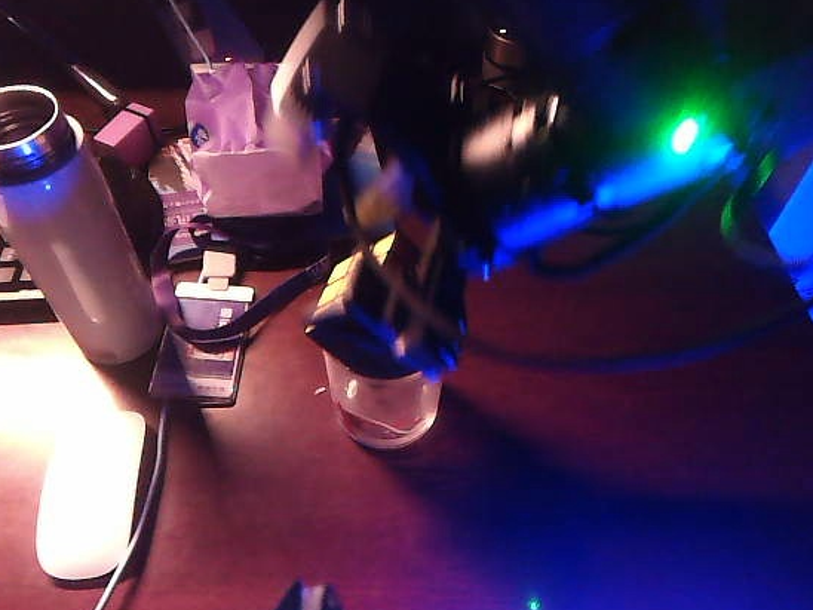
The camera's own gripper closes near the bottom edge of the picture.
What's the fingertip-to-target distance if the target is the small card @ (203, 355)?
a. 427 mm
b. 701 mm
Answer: a.
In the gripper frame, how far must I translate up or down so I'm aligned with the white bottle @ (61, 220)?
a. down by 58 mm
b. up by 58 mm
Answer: a.
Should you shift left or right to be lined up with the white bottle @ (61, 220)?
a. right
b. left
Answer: b.
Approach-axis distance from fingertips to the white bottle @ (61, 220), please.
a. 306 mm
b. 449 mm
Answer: a.
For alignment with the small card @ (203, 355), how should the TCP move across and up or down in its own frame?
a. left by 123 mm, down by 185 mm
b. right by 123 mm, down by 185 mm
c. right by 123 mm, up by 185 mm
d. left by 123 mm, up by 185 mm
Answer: a.
